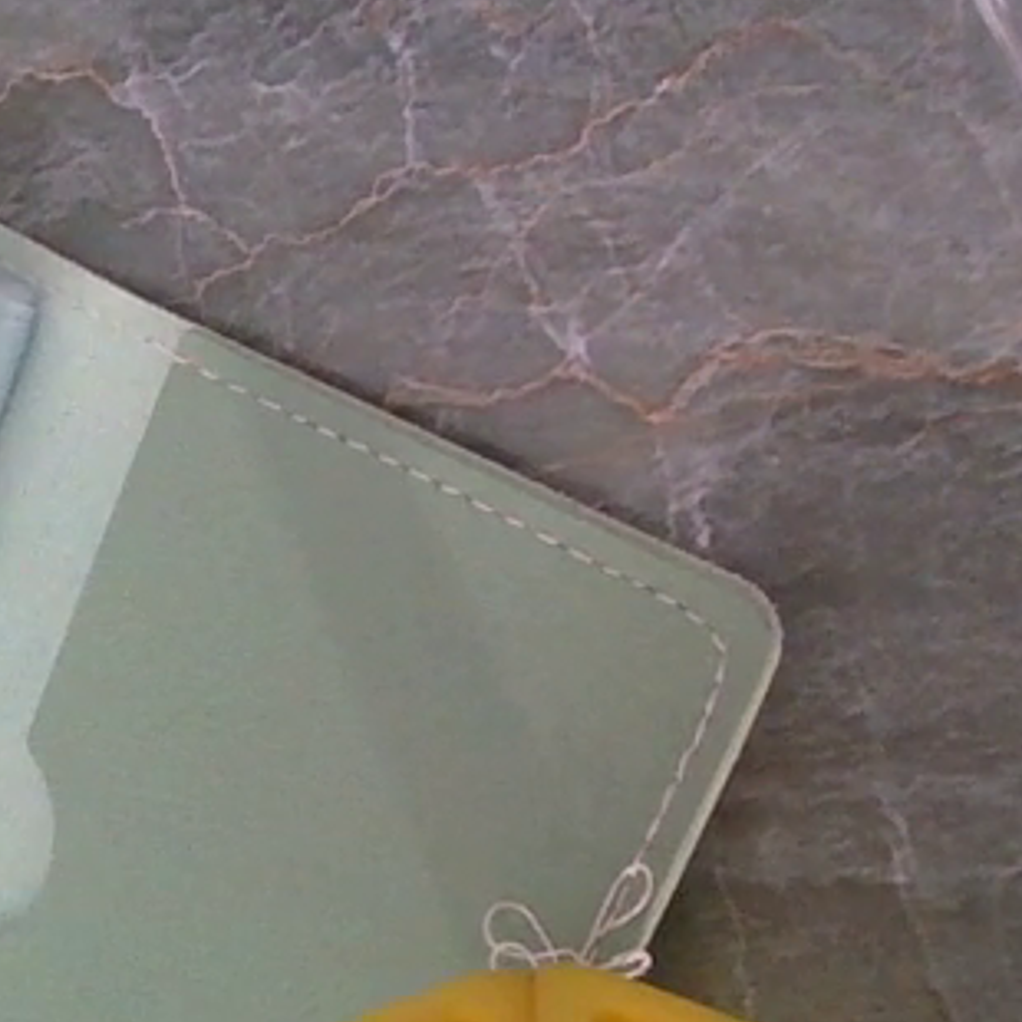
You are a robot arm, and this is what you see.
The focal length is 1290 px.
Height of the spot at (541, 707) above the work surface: 0 millimeters
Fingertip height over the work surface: 21 millimeters
